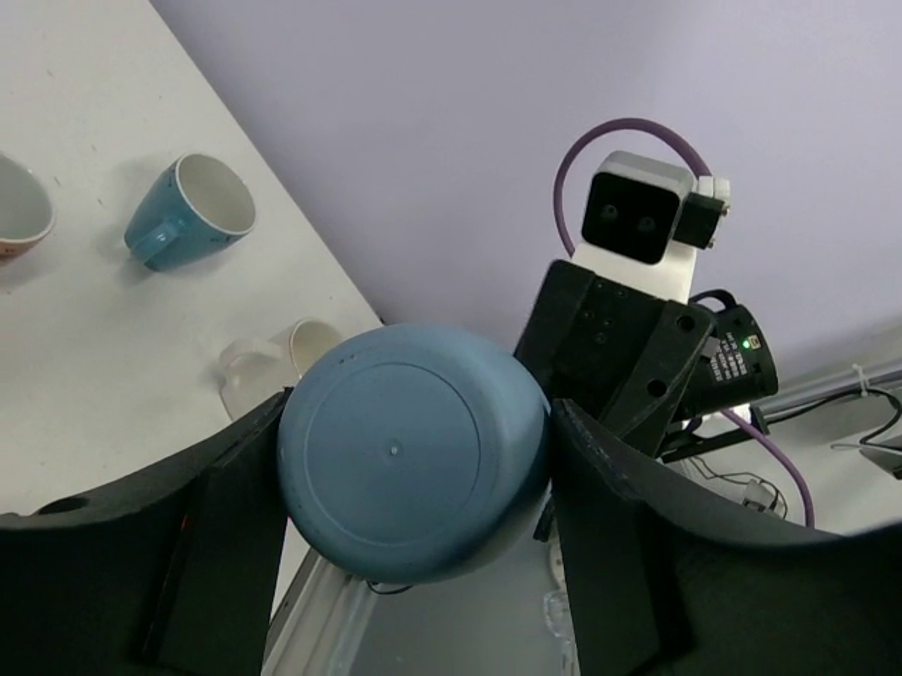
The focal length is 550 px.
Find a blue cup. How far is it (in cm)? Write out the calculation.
Position in the image: (195, 226)
Opposite edges: (131, 250), (238, 179)
Span in the image = √((238 - 131)² + (250 - 179)²) = 128 px
True span ≈ 11.4 cm
Depth = focal length · true span / span in the image = 550 · 11.4 / 128 = 49.0 cm
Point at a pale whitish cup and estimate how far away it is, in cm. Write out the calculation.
Position in the image: (258, 366)
Opposite edges: (223, 387), (328, 325)
Span in the image = √((328 - 223)² + (387 - 325)²) = 122 px
True span ≈ 11.4 cm
Depth = focal length · true span / span in the image = 550 · 11.4 / 122 = 51.4 cm
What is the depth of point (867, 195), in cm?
64.0
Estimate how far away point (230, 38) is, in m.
0.709
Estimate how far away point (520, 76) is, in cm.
65.8
